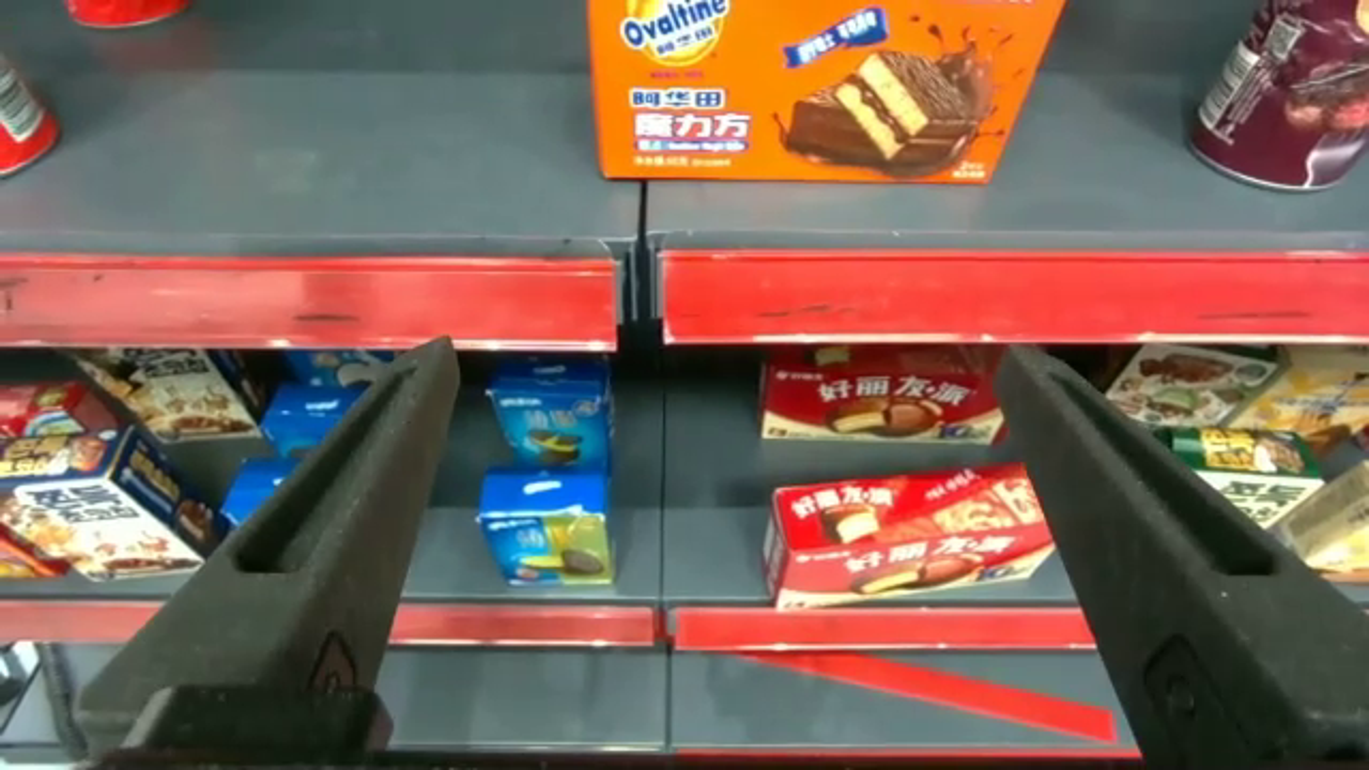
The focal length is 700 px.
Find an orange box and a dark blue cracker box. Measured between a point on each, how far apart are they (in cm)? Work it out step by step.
Orange box: at (754, 88), depth ≈ 27.6 cm
Dark blue cracker box: at (544, 505), depth ≈ 53.2 cm
Gap across the image ≈ 24.9 cm
Depth gap = 53.2 - 27.6 = 25.6 cm
Total distance = sqrt(gap across the image^2 + depth gap^2) = sqrt(24.9^2 + 25.6^2) = 35.7 cm
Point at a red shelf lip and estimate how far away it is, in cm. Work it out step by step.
Location: (505, 302)
Edges: (308, 346), (309, 256)
Span in the image = sqrt((309 - 308)^2 + (346 - 256)^2) = 90 px
Physical span ≈ 4.0 cm
Depth = focal length * physical span / span in the image = 700 * 4.0 / 90 = 31.1 cm
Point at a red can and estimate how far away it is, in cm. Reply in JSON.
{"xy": [1280, 127], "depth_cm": 28.8}
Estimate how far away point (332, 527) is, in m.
0.082
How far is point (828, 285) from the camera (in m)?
0.290
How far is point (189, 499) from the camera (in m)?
0.611
